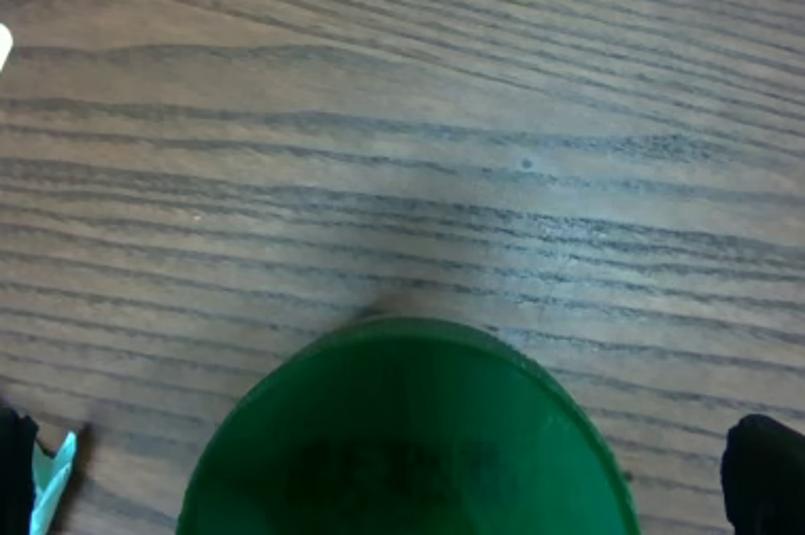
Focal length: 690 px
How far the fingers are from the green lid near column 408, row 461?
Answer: It measures 3 mm.
